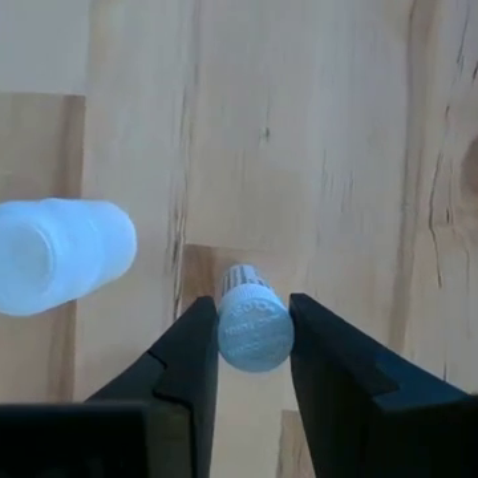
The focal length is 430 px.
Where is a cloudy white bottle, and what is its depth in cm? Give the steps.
Position in the image: (47, 255)
Opposite edges: (45, 199), (53, 307)
Size in the image = √((53 - 45)² + (307 - 199)²) = 108 px
Real size ≈ 3.0 cm
Distance from the camera = focal length · real size / size in the image = 430 · 3.0 / 108 = 11.9 cm
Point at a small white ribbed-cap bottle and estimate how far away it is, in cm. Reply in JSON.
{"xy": [254, 329], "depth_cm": 9.6}
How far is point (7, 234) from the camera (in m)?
0.112
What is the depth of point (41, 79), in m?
0.171
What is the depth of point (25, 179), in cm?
17.5
